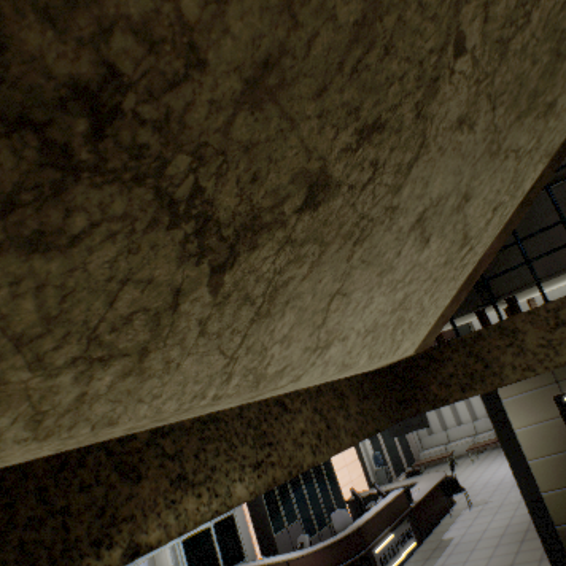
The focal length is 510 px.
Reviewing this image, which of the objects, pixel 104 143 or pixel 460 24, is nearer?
pixel 104 143

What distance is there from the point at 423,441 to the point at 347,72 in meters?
21.8

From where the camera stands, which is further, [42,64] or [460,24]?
[460,24]

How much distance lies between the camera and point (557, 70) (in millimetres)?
1635

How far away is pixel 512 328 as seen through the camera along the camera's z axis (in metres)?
2.39

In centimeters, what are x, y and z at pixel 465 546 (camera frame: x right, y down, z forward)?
(371, 531, 1006)

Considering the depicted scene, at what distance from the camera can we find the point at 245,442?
1757 mm

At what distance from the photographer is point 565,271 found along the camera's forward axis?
8.40ft

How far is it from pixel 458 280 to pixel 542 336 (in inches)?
18.9

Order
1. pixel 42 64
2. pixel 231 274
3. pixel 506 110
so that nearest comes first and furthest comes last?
pixel 42 64 → pixel 231 274 → pixel 506 110

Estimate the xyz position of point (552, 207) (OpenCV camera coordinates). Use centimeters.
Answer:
(146, -41, 261)

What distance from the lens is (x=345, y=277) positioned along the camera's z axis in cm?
148

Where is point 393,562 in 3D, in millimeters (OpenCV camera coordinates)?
(2263, 5609, 10182)

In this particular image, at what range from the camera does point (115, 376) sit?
1.04 m

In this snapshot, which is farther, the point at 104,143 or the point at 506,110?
the point at 506,110

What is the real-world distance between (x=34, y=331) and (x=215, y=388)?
591 millimetres

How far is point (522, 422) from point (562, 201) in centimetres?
637

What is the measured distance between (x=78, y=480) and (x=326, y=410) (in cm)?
114

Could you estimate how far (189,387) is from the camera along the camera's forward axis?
126 cm

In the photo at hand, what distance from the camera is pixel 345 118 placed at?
1028 millimetres

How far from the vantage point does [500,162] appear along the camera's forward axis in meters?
1.79

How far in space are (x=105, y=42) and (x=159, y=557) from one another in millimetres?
15225

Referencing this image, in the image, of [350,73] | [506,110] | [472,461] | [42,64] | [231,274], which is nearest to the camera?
[42,64]
